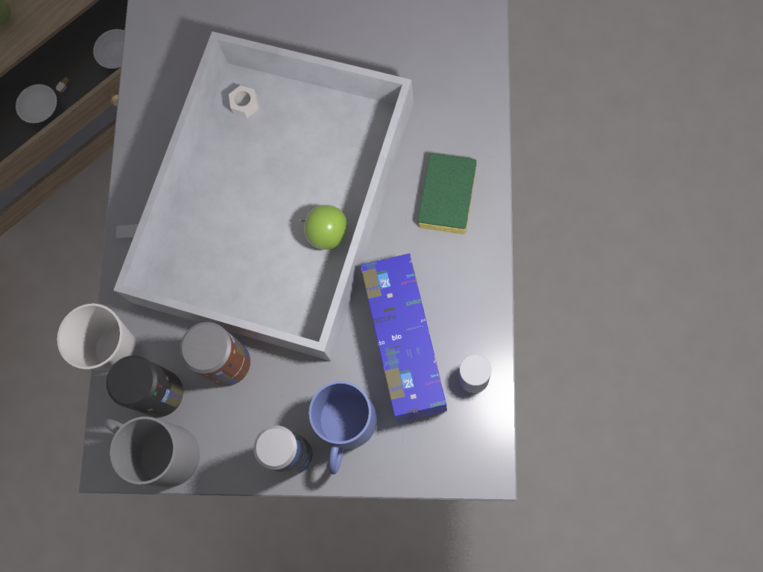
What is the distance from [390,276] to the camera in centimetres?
119.8

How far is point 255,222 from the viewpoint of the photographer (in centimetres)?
130.4

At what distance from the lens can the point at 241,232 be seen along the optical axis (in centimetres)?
130.2

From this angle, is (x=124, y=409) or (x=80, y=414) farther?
(x=80, y=414)

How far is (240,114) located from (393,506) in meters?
1.116

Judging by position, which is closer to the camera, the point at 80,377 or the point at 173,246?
the point at 173,246

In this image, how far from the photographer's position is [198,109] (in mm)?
1307

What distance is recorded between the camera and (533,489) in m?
2.100

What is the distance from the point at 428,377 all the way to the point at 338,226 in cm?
24.4

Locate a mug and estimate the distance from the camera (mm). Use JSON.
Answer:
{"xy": [153, 452], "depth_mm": 1232}

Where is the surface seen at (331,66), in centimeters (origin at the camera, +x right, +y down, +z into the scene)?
(-7.1, -30.9, 127.7)

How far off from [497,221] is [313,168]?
0.910 ft

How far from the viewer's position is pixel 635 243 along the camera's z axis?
87.66 inches

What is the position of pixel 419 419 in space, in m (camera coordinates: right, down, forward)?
(0.052, 0.180, 1.219)

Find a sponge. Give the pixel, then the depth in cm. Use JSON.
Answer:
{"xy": [447, 194], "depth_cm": 126.4}

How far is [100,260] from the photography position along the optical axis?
91.46 inches

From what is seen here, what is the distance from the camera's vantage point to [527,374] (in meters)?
2.167

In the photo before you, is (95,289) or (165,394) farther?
(95,289)

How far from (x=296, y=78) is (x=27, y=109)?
956mm
